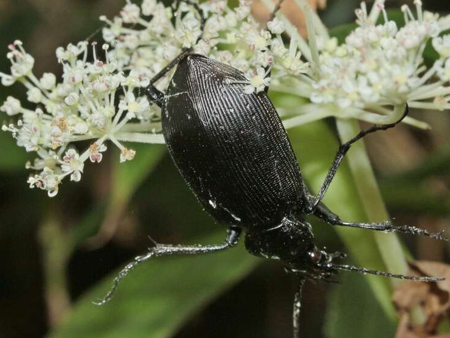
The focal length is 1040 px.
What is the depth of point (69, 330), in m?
0.109
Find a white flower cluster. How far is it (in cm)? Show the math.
Pixel: (121, 79)
Edge pixels: (14, 137), (275, 22)
Apparent size = √((275 - 14)² + (137 - 22)²) = 285 px
Real size ≈ 2.3 cm
Depth = focal length × real size / apparent size = 1040 × 2.3 / 285 = 8.4 cm
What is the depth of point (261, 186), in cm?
9.0
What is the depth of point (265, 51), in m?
0.081
